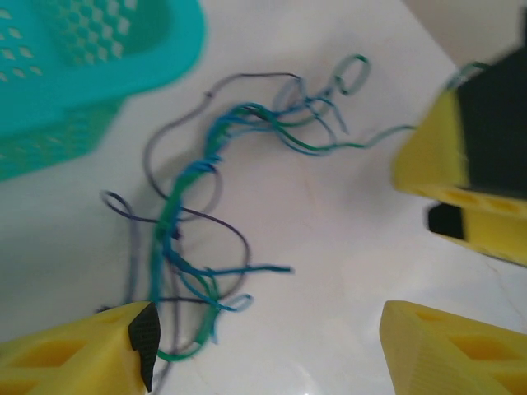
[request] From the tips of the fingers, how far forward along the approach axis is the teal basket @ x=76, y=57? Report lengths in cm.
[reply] 13.6 centimetres
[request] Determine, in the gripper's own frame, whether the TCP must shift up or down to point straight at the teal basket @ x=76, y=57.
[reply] up
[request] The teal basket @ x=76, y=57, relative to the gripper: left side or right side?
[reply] left
